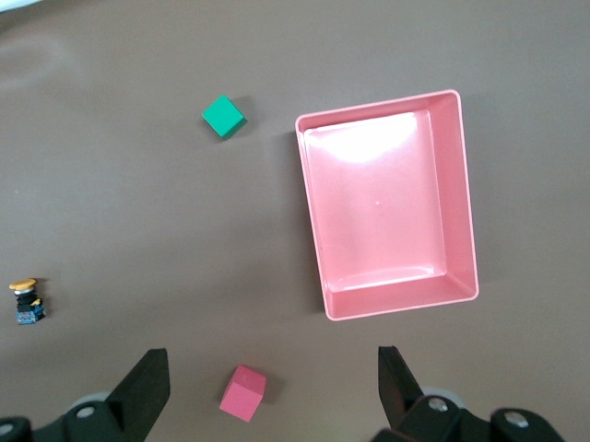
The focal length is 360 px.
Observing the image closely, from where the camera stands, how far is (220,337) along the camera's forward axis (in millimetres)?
684

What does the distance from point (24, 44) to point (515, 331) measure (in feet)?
3.34

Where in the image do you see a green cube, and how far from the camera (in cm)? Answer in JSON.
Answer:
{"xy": [223, 118], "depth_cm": 57.2}

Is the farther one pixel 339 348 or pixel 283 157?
pixel 339 348

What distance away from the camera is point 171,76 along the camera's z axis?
60.9 centimetres

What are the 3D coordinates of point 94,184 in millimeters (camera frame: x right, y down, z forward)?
(-368, -69, 644)

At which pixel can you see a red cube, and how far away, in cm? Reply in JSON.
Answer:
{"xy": [243, 394], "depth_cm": 64.1}

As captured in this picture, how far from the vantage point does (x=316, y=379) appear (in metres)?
0.69

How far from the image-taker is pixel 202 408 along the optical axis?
2.333ft

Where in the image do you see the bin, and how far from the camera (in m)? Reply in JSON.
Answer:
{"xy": [466, 193], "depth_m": 0.541}

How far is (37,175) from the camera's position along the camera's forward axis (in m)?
0.64

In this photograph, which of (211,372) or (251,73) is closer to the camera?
(251,73)

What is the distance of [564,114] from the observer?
59.9cm

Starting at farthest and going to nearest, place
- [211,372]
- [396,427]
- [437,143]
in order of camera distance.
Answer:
[211,372] > [437,143] > [396,427]

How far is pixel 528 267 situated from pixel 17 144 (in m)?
0.95

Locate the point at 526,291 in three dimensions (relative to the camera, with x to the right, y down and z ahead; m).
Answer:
(0.423, 0.127, 0.652)

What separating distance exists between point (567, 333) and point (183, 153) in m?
0.78

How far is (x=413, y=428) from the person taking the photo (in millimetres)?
93

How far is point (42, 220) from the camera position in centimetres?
65.7

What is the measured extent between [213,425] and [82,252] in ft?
1.41
